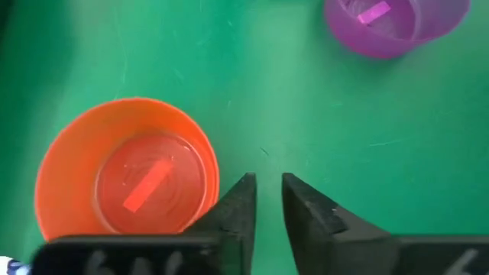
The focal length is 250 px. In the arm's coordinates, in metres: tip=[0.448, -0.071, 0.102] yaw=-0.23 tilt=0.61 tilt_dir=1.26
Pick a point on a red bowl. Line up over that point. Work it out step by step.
Red bowl: pixel (125, 176)
Spot straight below the gripper: (253, 193)
Offset right in the picture ~ -0.104 m
Offset up in the picture ~ 0.014 m
Picture right, in the arm's axes = (cos(yaw), sin(yaw)) = (cos(-0.23), sin(-0.23)) = (0.974, -0.228)
Picture up, in the arm's axes = (-sin(yaw), cos(yaw)) = (0.228, 0.974)
Move = offset right * picture right + offset up * picture up = -0.104 * (0.974, -0.228) + 0.014 * (0.228, 0.974) = (-0.098, 0.037) m
Target = tip + move = (0.448, -0.071) + (-0.098, 0.037) = (0.350, -0.034) m
Distance to move = sqrt((-0.098)**2 + 0.037**2) = 0.105 m
Already lined up (within 0.02 m)? 0.105 >= 0.02, so no
